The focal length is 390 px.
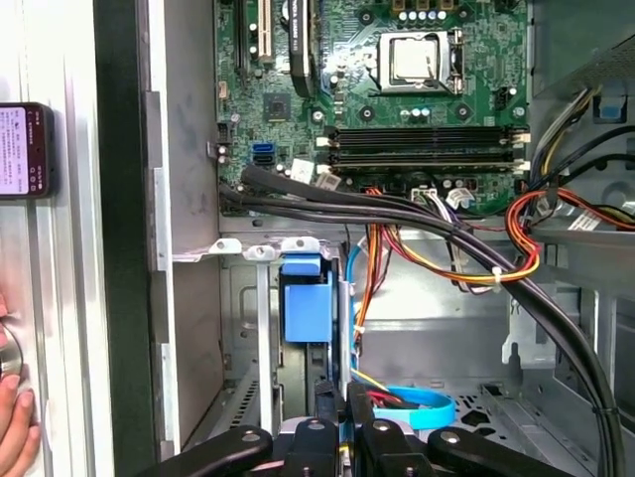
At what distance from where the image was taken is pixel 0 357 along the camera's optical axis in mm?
346

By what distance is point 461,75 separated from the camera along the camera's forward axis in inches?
11.94

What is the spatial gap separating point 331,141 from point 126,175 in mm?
171

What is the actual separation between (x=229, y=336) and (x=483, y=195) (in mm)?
240

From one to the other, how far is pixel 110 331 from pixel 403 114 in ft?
0.829

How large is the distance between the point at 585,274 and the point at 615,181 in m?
0.129

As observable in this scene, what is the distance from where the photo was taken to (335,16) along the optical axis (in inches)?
12.08

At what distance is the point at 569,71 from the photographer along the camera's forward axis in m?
0.266

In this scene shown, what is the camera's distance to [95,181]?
0.336 m

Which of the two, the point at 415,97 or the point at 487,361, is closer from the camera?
the point at 415,97

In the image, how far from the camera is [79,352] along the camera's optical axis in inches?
13.61

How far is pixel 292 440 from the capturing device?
109 mm

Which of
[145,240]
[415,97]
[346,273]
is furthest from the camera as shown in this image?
[415,97]

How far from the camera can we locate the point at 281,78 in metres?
0.311

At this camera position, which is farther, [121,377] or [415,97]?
[415,97]

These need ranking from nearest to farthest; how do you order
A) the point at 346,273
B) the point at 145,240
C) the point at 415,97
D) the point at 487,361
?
the point at 145,240
the point at 346,273
the point at 415,97
the point at 487,361

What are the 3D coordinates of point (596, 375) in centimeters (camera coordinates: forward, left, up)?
(20.2, -14.5, -6.9)

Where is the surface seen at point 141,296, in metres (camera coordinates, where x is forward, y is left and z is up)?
(0.164, 0.074, -0.022)

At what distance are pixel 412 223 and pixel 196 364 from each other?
17.2 cm

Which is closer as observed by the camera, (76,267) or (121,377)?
(121,377)

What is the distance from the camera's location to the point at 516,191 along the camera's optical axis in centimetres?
30.6

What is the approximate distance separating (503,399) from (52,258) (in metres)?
0.402

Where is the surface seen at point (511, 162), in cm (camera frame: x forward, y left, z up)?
(27.8, -13.8, 5.8)
